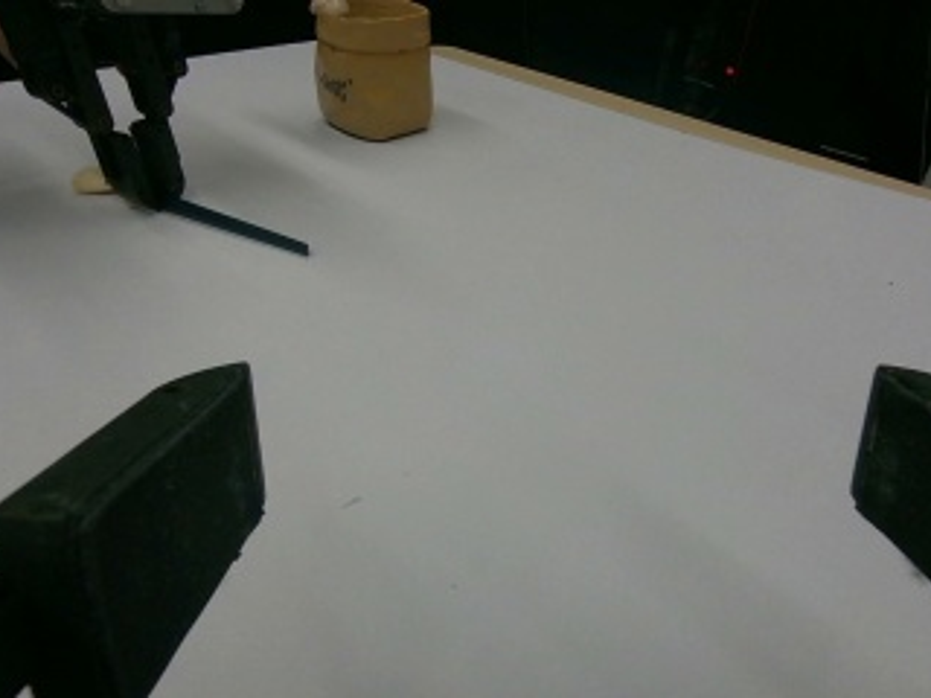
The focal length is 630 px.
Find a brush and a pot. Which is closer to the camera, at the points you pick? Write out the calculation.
Brush: pixel (242, 231), depth ≈ 32.1 cm
Pot: pixel (373, 65), depth ≈ 39.8 cm
Compare the depths: 32.1 < 39.8
Answer: brush
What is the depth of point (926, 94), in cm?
148.6
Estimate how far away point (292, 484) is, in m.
0.194
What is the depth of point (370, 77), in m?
0.402
